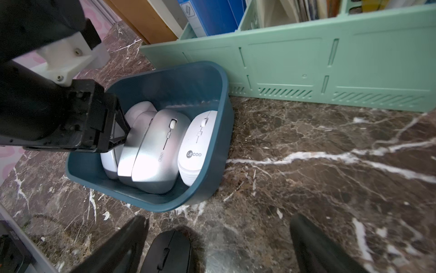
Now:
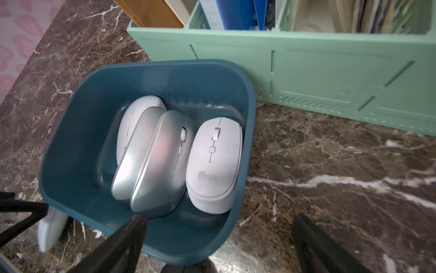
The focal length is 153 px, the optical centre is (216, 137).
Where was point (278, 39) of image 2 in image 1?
[239, 37]
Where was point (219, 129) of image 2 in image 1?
[206, 118]
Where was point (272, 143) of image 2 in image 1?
[253, 130]
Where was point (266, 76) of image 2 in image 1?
[242, 71]
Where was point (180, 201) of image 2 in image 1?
[175, 183]
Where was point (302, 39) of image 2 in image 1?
[255, 34]
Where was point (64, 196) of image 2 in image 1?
[82, 176]
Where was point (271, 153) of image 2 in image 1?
[253, 138]
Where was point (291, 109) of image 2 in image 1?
[270, 101]
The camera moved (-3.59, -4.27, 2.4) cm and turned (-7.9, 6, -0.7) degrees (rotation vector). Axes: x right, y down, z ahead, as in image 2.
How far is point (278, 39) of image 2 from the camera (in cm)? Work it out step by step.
In image 1: (239, 37)
Lens distortion: small, but non-square pixels can throw off triangulation
Depth ≈ 11.0 cm
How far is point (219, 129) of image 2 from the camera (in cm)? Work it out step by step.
In image 1: (206, 118)
Lens distortion: small
Corrected for the turn = (206, 118) rotated by (7.9, -6, 0.7) degrees = (190, 95)
Shift in y = 95 - 129 = -34 px
Pixels from centre = 95 - 137 = -42 px
Depth = (focal length · move down - pixels from centre · move ahead) / shift = (153 · (-4.27) - (-42) · 2.4) / (-34) = (-653.31 - (-100.8)) / (-34) = -552.51 / (-34) = 16.3 cm
